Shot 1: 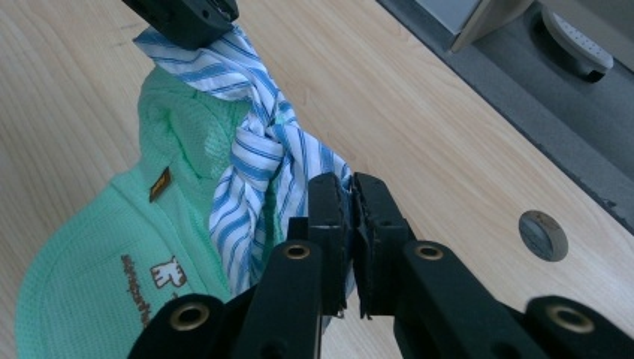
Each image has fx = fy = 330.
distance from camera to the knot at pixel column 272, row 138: 10.4 cm
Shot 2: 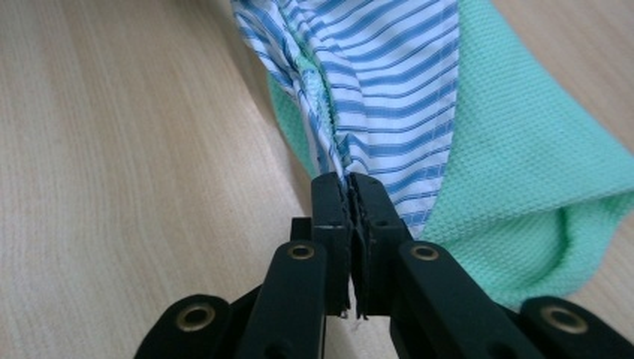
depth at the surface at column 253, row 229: 12.3 cm
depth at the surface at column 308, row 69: 11.6 cm
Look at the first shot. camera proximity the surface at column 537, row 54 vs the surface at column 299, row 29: The surface at column 299, row 29
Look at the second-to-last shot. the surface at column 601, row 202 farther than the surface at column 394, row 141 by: 72.3 cm
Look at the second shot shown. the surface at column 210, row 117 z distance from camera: 13.9 cm
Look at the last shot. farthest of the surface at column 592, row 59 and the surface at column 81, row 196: The surface at column 592, row 59
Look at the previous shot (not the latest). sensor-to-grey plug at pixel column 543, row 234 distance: 29.6 cm
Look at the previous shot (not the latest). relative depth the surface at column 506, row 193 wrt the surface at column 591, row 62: -97.4 cm
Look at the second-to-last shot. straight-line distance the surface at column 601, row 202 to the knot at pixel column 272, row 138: 132.2 cm
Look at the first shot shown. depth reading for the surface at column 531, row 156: 33.8 cm
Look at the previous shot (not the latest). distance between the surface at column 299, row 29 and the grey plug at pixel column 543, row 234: 32.3 cm
